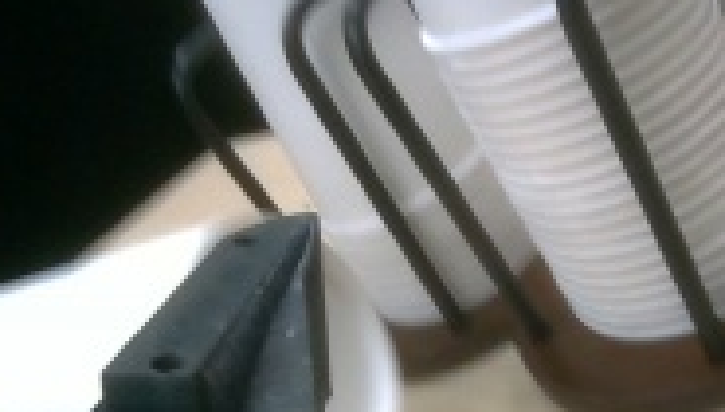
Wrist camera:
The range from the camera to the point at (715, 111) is 21 cm.
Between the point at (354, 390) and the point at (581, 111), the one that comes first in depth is the point at (354, 390).
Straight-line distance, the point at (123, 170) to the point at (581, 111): 132 cm.
